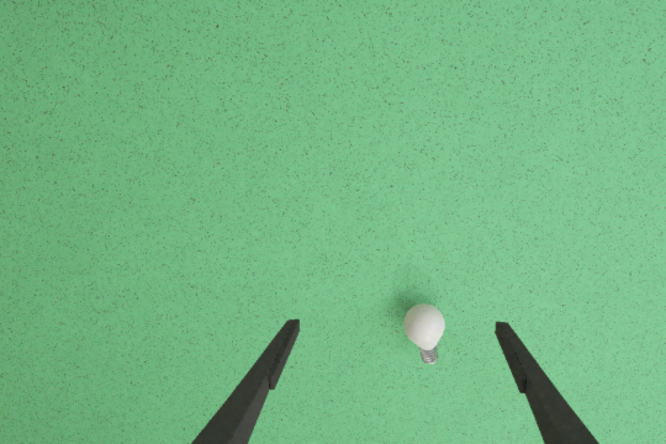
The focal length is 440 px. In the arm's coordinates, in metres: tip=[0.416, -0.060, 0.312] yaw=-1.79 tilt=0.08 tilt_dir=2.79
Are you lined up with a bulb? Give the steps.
Bulb: pixel (424, 329)
Spot straight below the gripper: (401, 167)
Gap right in the image ≈ 0.023 m
Gap up in the image ≈ -0.138 m
Image right, in the arm's axes = (cos(yaw), sin(yaw)) = (cos(-1.79), sin(-1.79)) = (-0.217, -0.976)
Image up, in the arm's axes = (-sin(yaw), cos(yaw)) = (0.976, -0.217)
Move = gap right × image right + gap up × image up = 0.023 × (-0.217, -0.976) + (-0.138) × (0.976, -0.217) = (-0.140, 0.007) m
Target = tip + move = (0.416, -0.060) + (-0.140, 0.007) = (0.276, -0.053) m
Distance to move = √((-0.140)² + 0.007²) = 0.140 m
Lined up (within 0.02 m)? 0.140 ≥ 0.02, so no
